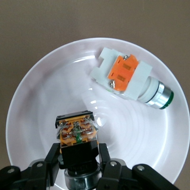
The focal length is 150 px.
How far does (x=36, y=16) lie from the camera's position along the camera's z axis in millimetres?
160

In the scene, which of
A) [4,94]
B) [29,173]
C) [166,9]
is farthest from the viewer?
[166,9]

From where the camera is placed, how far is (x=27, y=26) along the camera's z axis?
6.25 inches

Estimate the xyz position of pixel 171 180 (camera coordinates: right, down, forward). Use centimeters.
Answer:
(8.0, 9.0, 16.1)

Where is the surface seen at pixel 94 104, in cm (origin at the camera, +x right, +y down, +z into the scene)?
(-0.1, 1.0, 16.6)

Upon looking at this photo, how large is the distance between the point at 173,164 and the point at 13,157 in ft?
0.544

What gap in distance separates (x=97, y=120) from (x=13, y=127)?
0.279ft

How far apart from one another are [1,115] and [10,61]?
0.188 ft

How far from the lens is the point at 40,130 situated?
0.513 feet

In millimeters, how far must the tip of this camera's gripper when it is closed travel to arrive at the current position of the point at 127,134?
55

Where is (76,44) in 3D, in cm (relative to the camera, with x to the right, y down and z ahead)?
(-1.8, -5.0, 15.2)

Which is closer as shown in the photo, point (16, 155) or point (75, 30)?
point (16, 155)

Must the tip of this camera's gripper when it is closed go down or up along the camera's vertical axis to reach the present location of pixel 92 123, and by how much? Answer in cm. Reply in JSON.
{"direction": "up", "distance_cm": 3.4}

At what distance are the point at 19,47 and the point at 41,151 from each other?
112 millimetres

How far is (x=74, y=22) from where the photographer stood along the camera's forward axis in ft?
0.544

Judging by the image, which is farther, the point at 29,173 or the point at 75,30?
the point at 75,30

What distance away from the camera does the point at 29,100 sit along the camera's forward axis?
0.152 meters

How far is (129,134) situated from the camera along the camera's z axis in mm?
170

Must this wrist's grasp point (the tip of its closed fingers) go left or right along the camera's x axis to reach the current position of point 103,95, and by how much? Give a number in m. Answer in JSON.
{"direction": "right", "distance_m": 0.026}

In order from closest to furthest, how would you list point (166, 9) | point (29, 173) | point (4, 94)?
point (29, 173)
point (4, 94)
point (166, 9)

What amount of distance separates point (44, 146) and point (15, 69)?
0.087 meters

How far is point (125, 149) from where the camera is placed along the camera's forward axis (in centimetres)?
16.9

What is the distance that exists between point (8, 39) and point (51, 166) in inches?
5.22

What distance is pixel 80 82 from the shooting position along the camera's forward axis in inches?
6.39

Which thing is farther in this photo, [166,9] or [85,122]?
[166,9]

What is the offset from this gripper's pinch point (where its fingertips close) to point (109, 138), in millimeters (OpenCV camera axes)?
(32, -13, 4)

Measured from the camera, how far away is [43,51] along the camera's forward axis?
0.529 feet
